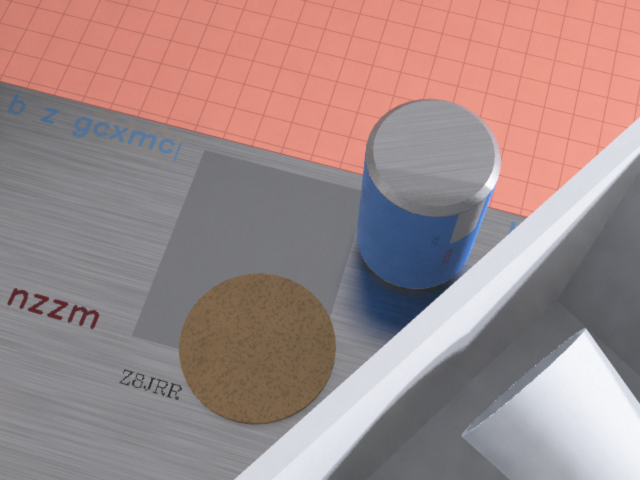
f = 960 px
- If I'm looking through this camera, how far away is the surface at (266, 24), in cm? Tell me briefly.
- Seen from the camera, the surface at (266, 24) lies at a depth of 182.4 cm.
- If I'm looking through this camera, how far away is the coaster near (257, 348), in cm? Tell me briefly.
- Seen from the camera, the coaster near (257, 348) lies at a depth of 58.2 cm.
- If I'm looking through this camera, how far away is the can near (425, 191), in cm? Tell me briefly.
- Seen from the camera, the can near (425, 191) lies at a depth of 50.9 cm.
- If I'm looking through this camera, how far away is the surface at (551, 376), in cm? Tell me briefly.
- Seen from the camera, the surface at (551, 376) lies at a depth of 38.8 cm.
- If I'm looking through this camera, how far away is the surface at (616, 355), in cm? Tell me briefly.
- Seen from the camera, the surface at (616, 355) lies at a depth of 58.4 cm.
